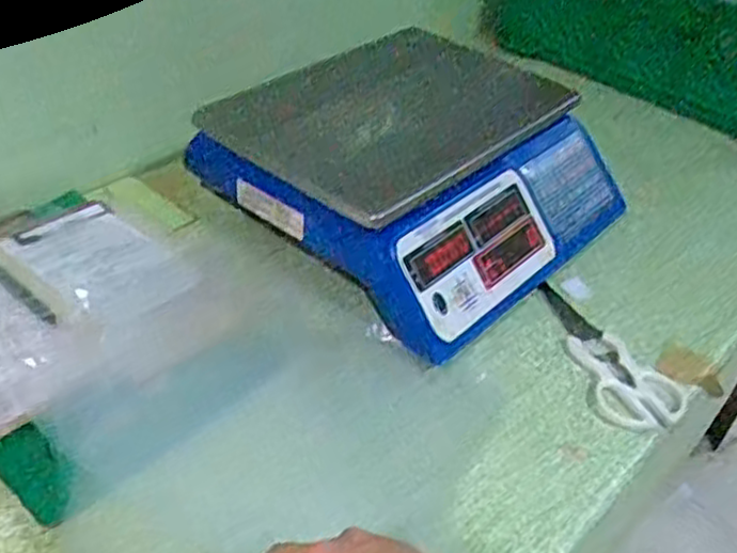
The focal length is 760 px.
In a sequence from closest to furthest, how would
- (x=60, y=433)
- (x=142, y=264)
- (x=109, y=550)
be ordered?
(x=109, y=550)
(x=60, y=433)
(x=142, y=264)

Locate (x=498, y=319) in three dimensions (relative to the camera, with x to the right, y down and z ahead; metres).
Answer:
(0.115, 0.038, 0.678)

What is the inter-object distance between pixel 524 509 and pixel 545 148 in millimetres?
355

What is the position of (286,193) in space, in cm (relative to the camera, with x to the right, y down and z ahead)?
(-7.1, -7.1, 66.0)

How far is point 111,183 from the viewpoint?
2.618 ft

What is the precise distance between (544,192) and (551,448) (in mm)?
265

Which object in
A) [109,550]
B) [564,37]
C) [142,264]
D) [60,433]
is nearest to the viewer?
[109,550]

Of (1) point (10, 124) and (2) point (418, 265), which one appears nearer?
(2) point (418, 265)

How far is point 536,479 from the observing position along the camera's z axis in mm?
559

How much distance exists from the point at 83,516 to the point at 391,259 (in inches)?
11.52

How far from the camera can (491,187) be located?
0.705 meters

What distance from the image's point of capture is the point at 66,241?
682 mm

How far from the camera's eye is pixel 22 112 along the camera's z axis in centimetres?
73.7

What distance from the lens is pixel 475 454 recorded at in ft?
1.892

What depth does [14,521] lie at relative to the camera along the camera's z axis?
19.75 inches

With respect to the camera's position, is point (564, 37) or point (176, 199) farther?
point (564, 37)

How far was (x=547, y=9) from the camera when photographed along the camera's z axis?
1173 millimetres

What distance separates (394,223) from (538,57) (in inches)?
28.44

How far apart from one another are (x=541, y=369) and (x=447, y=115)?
26.2 cm

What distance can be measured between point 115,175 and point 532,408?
488 mm

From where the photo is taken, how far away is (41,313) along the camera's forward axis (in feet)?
2.010

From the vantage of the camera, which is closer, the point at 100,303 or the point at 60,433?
the point at 60,433

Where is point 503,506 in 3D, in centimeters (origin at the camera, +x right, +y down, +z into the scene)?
(9.6, 16.3, 54.2)
